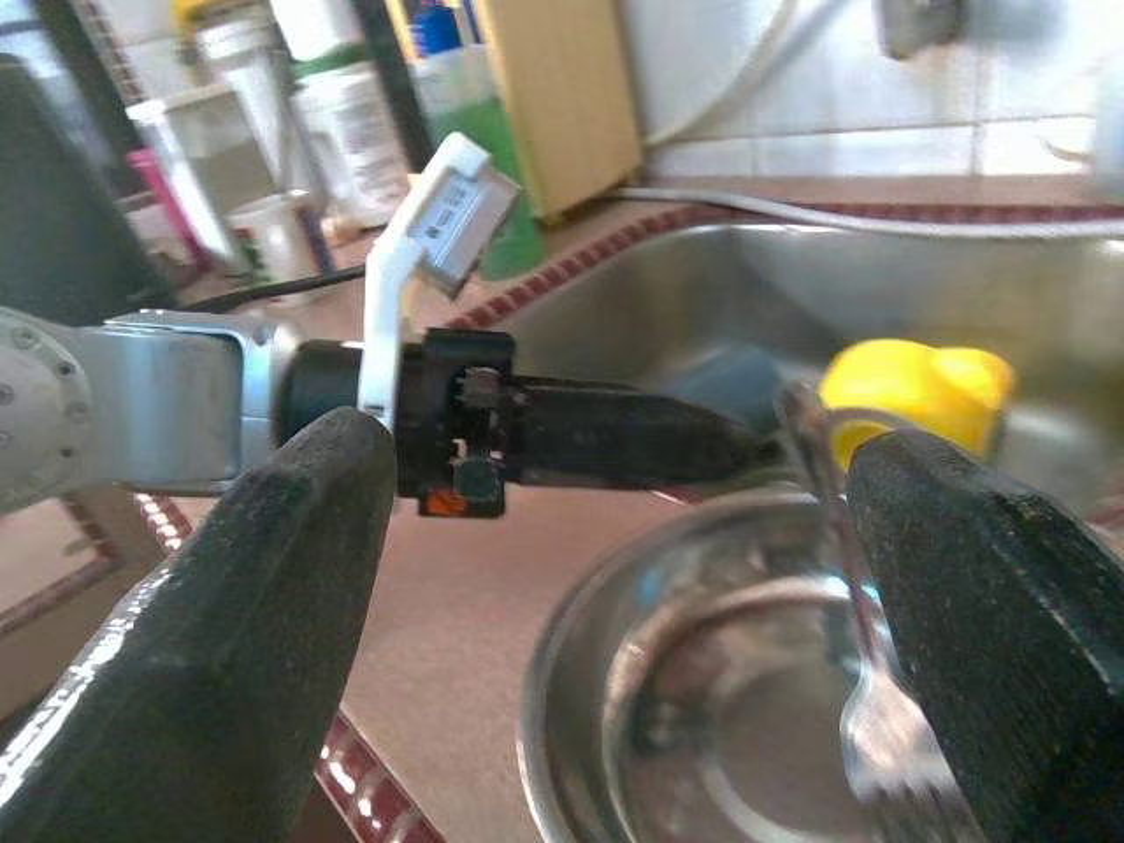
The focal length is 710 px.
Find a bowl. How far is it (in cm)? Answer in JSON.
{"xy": [692, 675], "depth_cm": 21.6}
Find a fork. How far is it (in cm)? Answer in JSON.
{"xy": [900, 777], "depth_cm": 17.4}
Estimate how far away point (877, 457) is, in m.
0.093
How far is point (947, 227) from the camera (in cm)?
46.1
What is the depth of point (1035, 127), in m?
0.478
